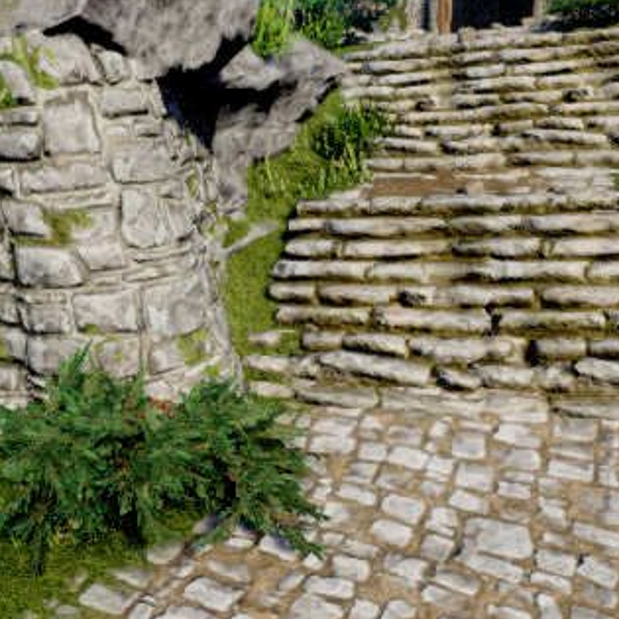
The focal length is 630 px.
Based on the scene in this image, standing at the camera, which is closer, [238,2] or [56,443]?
[56,443]

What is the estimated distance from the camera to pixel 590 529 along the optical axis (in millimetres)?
4767

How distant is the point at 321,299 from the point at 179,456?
3.73 m

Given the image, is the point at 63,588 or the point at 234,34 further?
the point at 234,34

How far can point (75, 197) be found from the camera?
17.4 ft

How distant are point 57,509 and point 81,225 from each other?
239cm

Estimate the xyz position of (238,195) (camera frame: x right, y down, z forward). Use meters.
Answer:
(-1.00, -1.49, 9.02)

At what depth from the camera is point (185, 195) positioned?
240 inches

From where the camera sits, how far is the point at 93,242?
17.4 ft

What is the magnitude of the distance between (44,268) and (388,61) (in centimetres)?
810

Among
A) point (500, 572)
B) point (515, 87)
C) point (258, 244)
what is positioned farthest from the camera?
point (515, 87)

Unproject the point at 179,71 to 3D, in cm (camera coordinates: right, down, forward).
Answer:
(-126, -220, 643)

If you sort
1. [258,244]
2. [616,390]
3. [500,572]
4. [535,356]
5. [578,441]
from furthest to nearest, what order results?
1. [258,244]
2. [535,356]
3. [616,390]
4. [578,441]
5. [500,572]

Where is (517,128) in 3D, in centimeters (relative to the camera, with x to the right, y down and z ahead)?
(298, -250, 986)

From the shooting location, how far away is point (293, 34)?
986 cm

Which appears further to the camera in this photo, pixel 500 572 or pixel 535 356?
pixel 535 356

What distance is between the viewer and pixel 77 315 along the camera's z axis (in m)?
5.30

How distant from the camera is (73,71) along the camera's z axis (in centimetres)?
532

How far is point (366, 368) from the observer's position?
21.6 ft

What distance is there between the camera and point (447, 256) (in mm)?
7672

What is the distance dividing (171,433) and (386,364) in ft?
9.25

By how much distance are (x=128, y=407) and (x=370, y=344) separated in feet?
9.48

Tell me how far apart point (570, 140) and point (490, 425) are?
5.18 m
